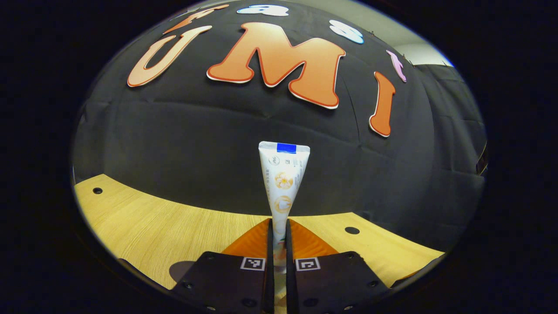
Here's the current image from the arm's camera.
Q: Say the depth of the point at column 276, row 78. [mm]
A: About 300 mm from the camera.
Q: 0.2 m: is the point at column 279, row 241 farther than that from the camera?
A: no
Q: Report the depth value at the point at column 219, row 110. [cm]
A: Approximately 29.2 cm.
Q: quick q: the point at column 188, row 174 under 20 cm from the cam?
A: no
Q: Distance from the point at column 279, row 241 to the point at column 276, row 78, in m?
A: About 0.371 m apart.
